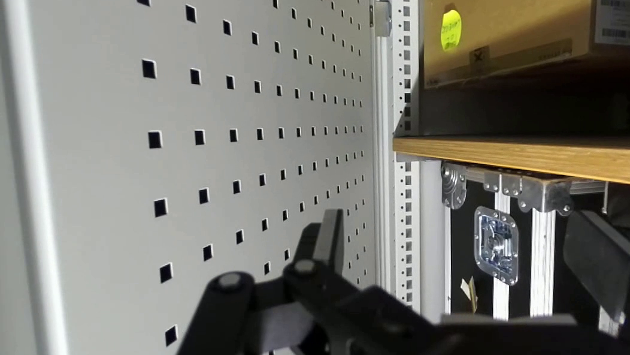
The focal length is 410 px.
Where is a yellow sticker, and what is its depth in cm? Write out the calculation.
Position in the image: (451, 18)
Edges: (451, 9), (451, 48)
Size in pixels = 48 − 9 = 39 px
True size ≈ 5.9 cm
Distance from the camera = focal length × true size ÷ size in pixels = 410 × 5.9 ÷ 39 = 62.0 cm
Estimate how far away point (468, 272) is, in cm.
69.0
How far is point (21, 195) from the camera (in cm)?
16.3
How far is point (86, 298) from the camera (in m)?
0.18
